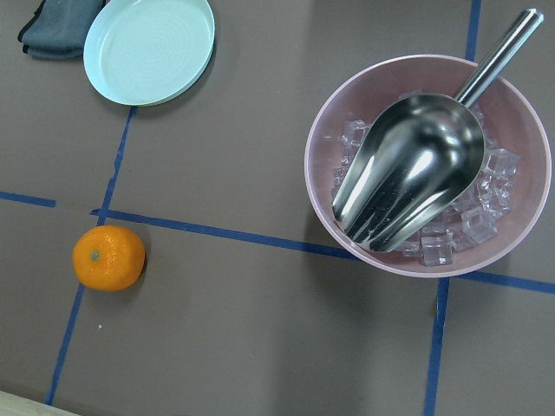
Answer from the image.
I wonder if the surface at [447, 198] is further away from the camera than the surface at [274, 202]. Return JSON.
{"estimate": false}
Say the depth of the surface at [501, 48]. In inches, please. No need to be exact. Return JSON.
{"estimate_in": 13}
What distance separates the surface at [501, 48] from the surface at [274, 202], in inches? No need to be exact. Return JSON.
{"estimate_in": 10}
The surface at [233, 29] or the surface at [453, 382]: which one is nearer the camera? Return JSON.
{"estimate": "surface at [453, 382]"}
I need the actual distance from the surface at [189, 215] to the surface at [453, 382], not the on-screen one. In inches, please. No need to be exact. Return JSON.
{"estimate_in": 13}
